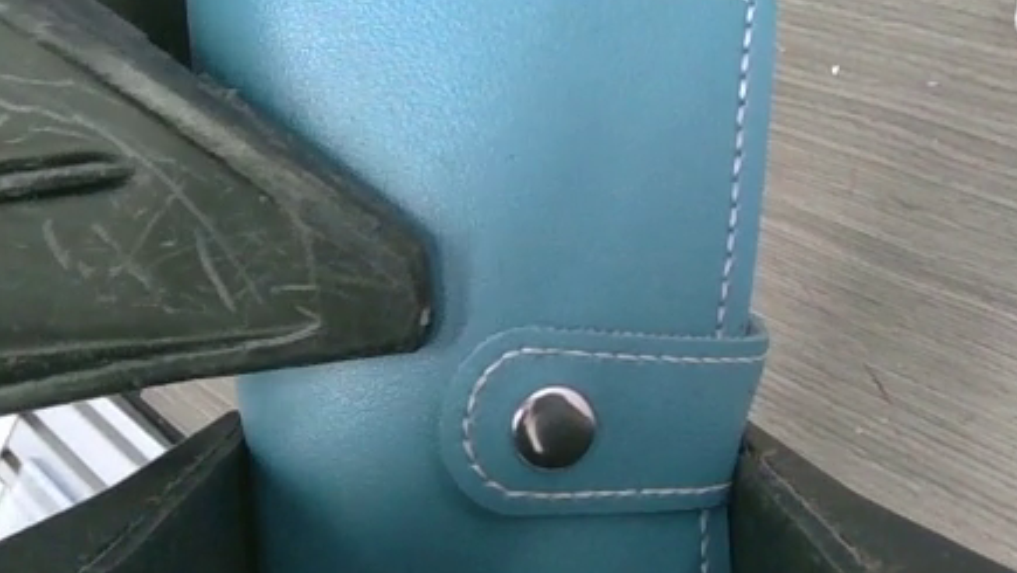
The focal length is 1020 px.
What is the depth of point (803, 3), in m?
0.397
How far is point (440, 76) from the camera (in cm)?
10.7
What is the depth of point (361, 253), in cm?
10.5
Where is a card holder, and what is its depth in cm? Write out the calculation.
Position in the image: (489, 473)
Opposite edges: (239, 389), (753, 389)
Size in pixels = 753 - 239 = 514 px
Real size ≈ 6.3 cm
Distance from the camera = focal length · real size / size in pixels = 1020 · 6.3 / 514 = 12.5 cm
